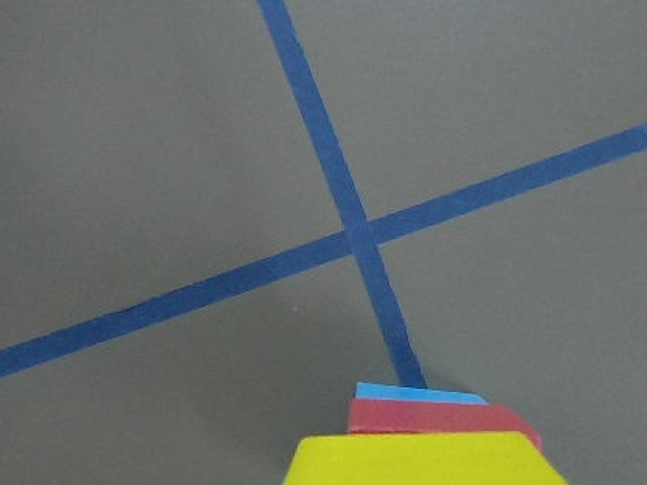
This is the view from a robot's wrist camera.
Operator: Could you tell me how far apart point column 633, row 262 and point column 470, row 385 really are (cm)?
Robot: My estimate is 8.2 cm.
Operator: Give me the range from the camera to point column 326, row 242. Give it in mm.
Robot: It's about 287 mm away.
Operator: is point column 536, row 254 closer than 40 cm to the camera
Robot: yes
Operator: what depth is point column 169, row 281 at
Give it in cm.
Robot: Looks like 28.9 cm.
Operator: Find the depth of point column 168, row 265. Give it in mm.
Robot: Depth: 289 mm.
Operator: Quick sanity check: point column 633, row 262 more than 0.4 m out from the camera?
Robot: no
